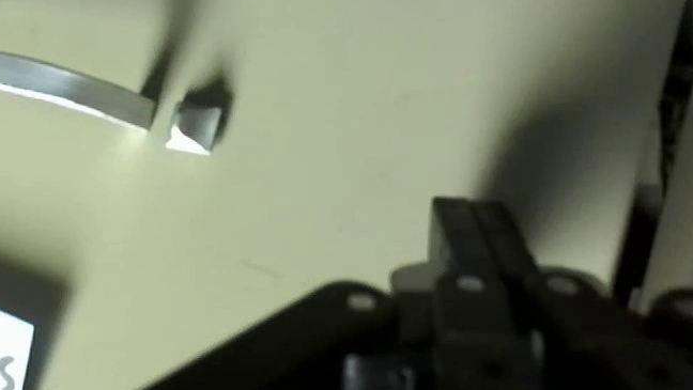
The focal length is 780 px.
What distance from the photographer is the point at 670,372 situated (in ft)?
0.327

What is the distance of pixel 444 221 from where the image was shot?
15.6 cm

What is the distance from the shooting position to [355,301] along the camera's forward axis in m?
0.119

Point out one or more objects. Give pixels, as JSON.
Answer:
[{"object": "handle", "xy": [8, 78]}]

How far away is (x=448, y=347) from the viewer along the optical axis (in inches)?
4.05

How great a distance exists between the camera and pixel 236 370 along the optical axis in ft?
0.337

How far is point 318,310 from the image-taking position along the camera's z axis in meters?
0.117

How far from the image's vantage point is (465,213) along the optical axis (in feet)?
0.522
